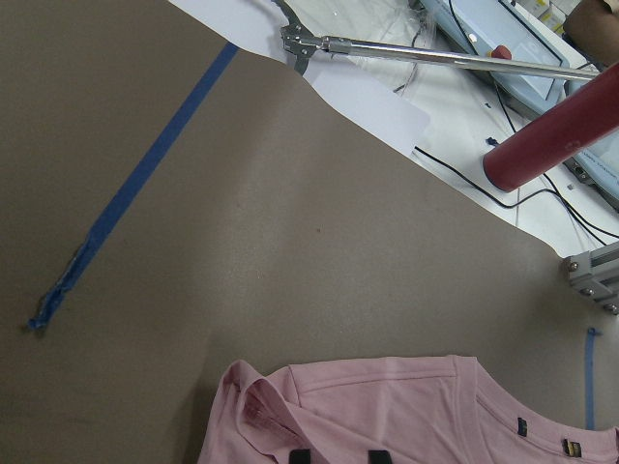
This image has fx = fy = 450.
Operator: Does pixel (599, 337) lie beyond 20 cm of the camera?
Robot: Yes
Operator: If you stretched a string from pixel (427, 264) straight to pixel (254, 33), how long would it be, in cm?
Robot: ~34.2 cm
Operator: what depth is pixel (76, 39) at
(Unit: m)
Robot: ~0.299 m
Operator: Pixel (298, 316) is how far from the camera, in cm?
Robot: ~29.0 cm
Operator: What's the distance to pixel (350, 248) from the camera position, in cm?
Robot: ~33.1 cm
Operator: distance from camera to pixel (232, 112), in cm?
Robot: ~33.3 cm
